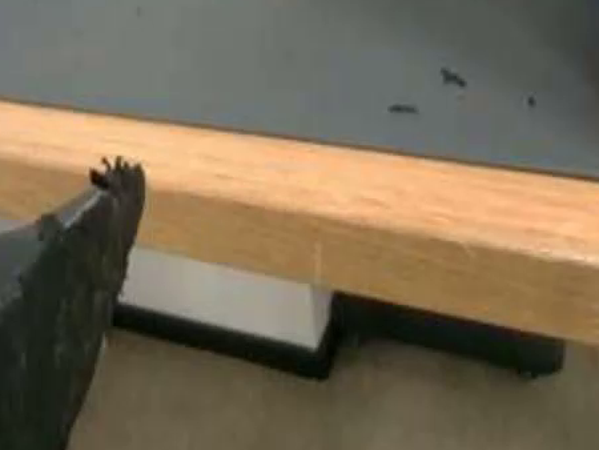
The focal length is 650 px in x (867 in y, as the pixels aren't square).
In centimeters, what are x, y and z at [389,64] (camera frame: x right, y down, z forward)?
(4.0, -5.3, 27.9)

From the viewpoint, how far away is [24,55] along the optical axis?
1.125ft

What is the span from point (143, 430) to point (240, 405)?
0.647ft

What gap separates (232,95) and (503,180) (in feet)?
0.396

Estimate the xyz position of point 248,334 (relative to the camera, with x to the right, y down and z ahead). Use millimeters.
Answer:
(-99, 170, 1368)

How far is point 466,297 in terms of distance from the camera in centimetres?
20.1

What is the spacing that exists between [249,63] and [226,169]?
7.3cm

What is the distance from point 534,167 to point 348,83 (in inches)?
3.52

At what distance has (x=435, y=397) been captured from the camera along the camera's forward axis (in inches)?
51.41

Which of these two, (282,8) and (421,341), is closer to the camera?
(282,8)

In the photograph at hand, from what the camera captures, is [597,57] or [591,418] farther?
[591,418]

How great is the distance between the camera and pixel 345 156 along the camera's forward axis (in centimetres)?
23.3

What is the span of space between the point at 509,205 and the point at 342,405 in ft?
3.820

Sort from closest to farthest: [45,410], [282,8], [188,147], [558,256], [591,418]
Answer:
[45,410] < [558,256] < [188,147] < [282,8] < [591,418]

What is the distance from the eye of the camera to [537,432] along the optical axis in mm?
1219

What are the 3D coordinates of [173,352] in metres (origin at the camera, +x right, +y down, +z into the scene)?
(-0.273, 0.212, 1.491)

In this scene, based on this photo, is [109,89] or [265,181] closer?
[265,181]

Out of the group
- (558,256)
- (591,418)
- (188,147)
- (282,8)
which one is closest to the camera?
(558,256)

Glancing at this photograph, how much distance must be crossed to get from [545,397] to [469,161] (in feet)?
3.832

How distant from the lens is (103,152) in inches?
10.23

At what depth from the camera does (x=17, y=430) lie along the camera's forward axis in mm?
91

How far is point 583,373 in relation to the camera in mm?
1292

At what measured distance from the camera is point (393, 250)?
0.674 ft
